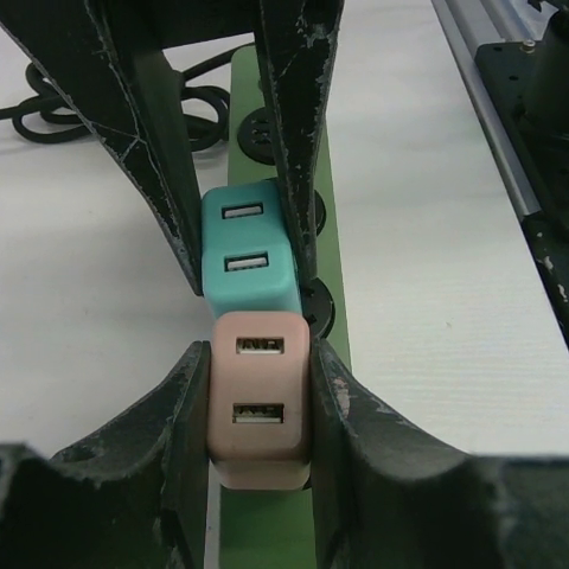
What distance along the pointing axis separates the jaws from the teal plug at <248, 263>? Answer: It's 0.5 inches.
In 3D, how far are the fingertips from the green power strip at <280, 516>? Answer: My estimate: 2.0 inches.
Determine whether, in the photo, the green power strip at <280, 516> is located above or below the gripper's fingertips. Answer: The green power strip at <280, 516> appears below the gripper's fingertips in the photo.
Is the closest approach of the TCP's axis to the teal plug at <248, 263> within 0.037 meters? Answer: yes
